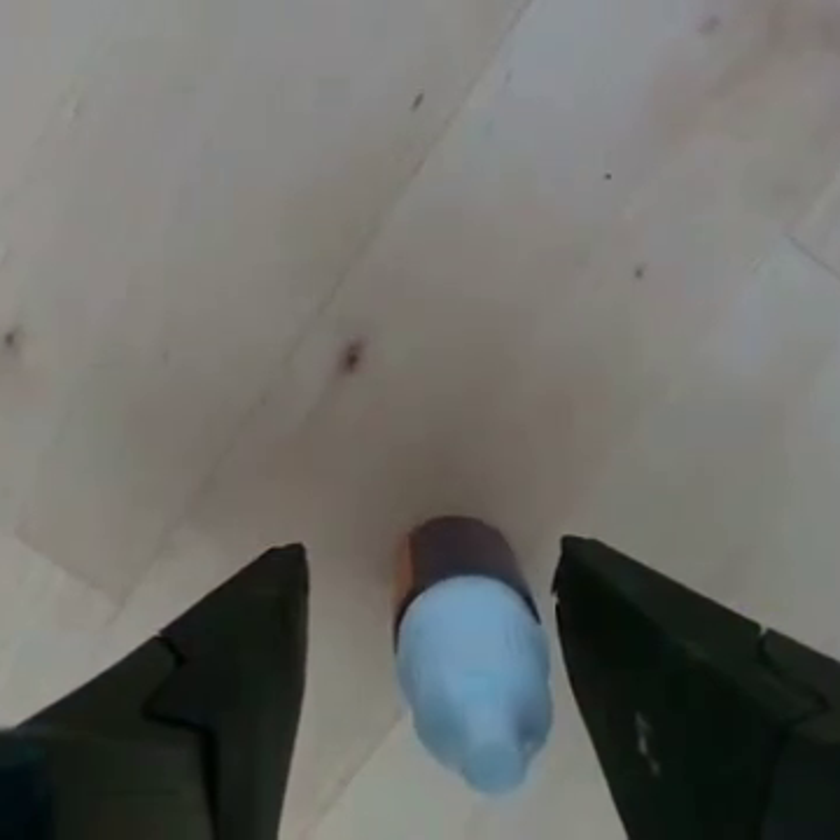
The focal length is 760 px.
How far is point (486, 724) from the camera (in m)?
0.079
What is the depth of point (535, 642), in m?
0.089
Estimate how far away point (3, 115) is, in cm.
11.2
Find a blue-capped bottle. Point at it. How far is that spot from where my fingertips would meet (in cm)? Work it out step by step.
Where the fingertips would meet: pixel (426, 560), depth ≈ 11.0 cm
Blue-capped bottle: pixel (472, 640), depth ≈ 8.5 cm
Ahead = object depth - fingertip depth = 8.5 - 11.0 = -2.5 cm
Right of the fingertips ≈ 0.3 cm
Down from the fingertips ≈ 0.5 cm
Straight-line distance = √(ahead² + right² + down²) = √((-2.5)² + 0.3² + 0.5²) = 2.6 cm
